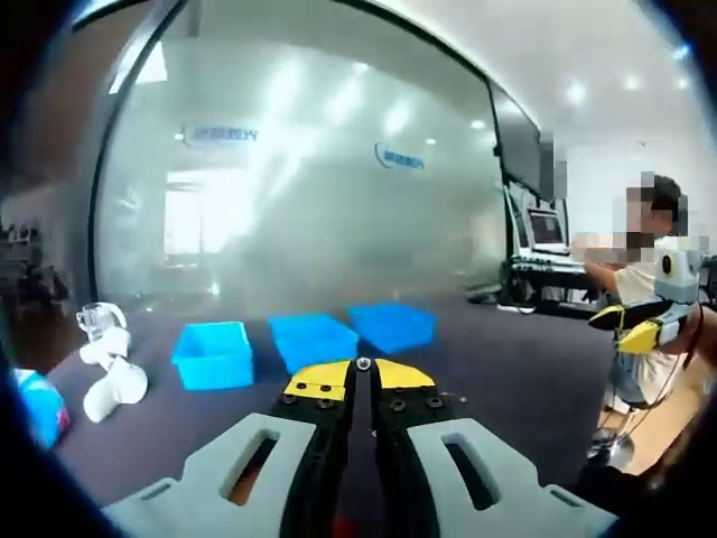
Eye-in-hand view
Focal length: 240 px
Tell me how far into the scene the dark table at pixel (504, 371) sits, measured from the camera. (in mm) Reply in plain English. Answer: About 287 millimetres from the camera.
Does the surface at (189, 133) fall at a range of less than 340 millimetres from the camera? Answer: No
Is the surface at (465, 72) nearer than 800 millimetres to the camera or not? Answer: No
Between the surface at (220, 113) and the surface at (296, 71), which is at greater depth? Reply in plain English. Answer: Probably the surface at (296, 71).
For my depth test, please say which of the surface at (214, 184) and the surface at (305, 191) is the farther object. Reply in plain English. Answer: I'd go with the surface at (305, 191).
Camera-to-surface at (176, 169) range? (in mm) Reply in plain English. Answer: Estimated at 463 millimetres.
How far do you reckon the surface at (305, 191) is from the dark table at pixel (504, 371)? (in mm) Reply in plain English. Answer: They're about 659 millimetres apart.
